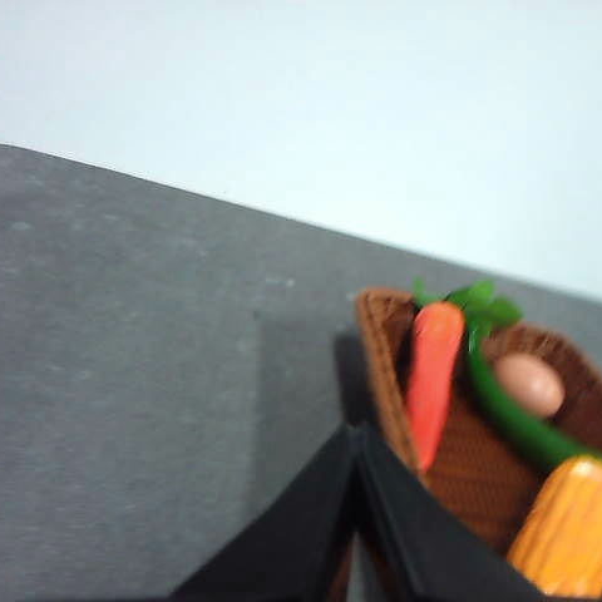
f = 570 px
The pinkish egg at x=529, y=381 sits forty-four centimetres from the camera.
The orange-yellow corn at x=571, y=526 is at a depth of twenty-nine centimetres.
Relative to the end effector, the pinkish egg at x=529, y=381 falls on the right.
The lateral move that lines the hand up with the green vegetable at x=517, y=420 is eleven centimetres right.
To line up with the red-orange carrot at x=432, y=376, the gripper must shift right.
Taken left-right from the claw, the orange-yellow corn at x=571, y=526 is located eleven centimetres right.
From the hand camera's perspective, the orange-yellow corn at x=571, y=526 is offset from the gripper centerline by thirteen centimetres down.
